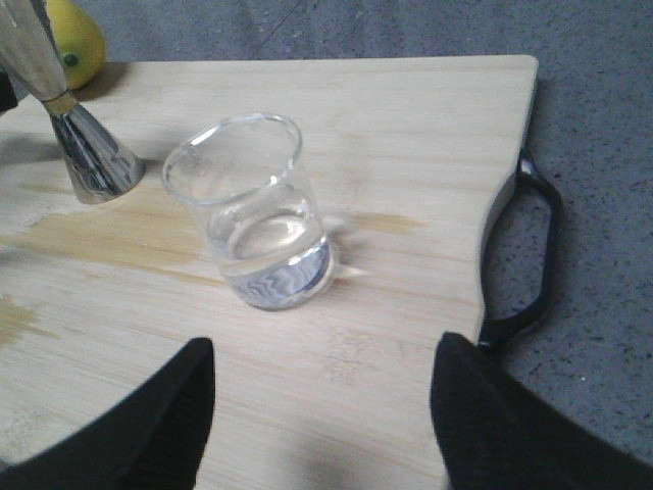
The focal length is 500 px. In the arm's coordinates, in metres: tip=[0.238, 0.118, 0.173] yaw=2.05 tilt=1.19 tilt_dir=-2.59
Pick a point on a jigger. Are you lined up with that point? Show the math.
Jigger: pixel (103, 167)
Spot straight below the gripper: (363, 449)
Error right in the picture ~ -0.123 m
Error up in the picture ~ 0.154 m
Picture right, in the arm's axes = (cos(yaw), sin(yaw)) = (cos(2.05), sin(2.05)) = (-0.461, 0.887)
Picture up, in the arm's axes = (-sin(yaw), cos(yaw)) = (-0.887, -0.461)
Move = error right * picture right + error up * picture up = -0.123 * (-0.461, 0.887) + 0.154 * (-0.887, -0.461) = (-0.080, -0.180) m
Goal = tip + move = (0.238, 0.118) + (-0.080, -0.180) = (0.158, -0.062) m
Distance to move = sqrt((-0.080)**2 + (-0.180)**2) = 0.197 m
Lined up (within 0.02 m)? 0.197 >= 0.02, so no
